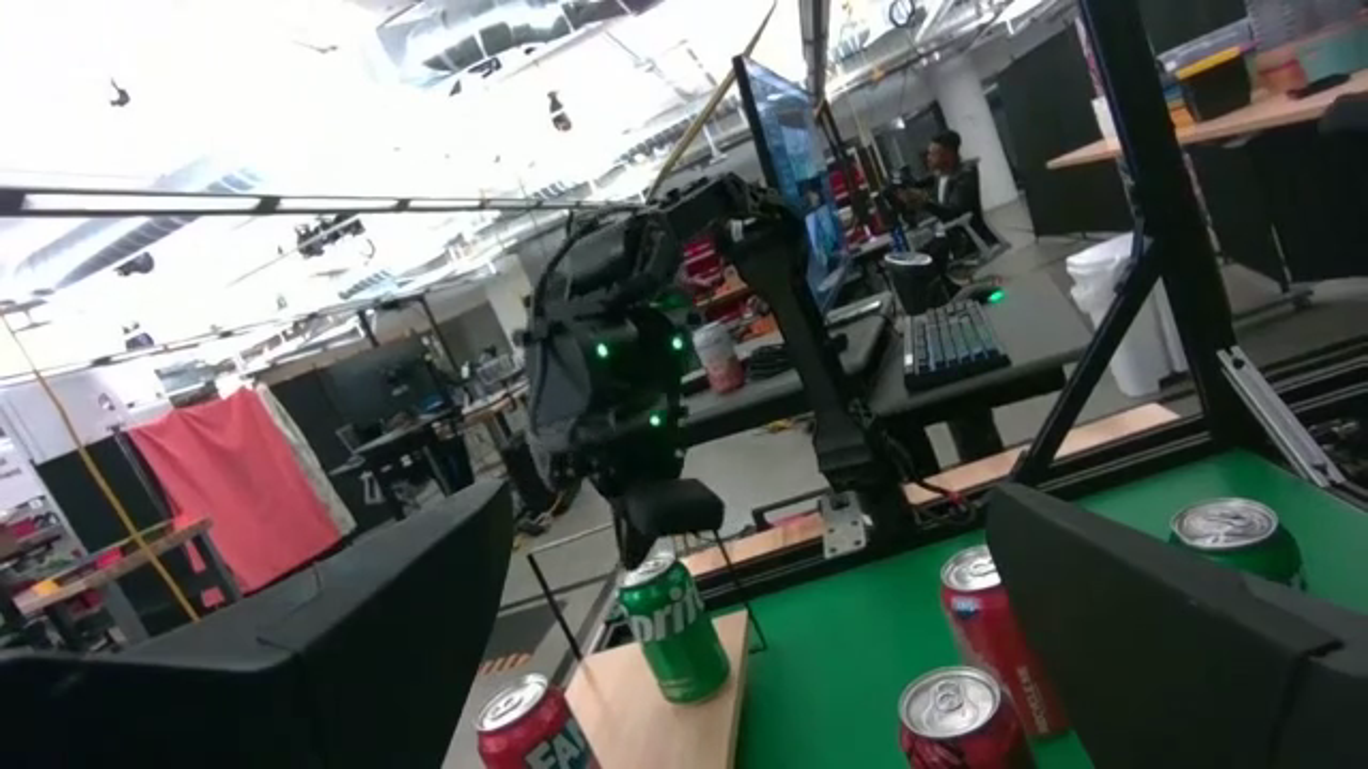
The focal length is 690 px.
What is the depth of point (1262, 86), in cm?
222.1
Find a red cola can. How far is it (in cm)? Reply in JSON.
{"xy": [962, 725], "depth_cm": 35.3}
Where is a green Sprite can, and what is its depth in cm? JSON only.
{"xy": [663, 601], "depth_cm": 58.4}
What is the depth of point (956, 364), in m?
1.06
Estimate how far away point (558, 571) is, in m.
3.71
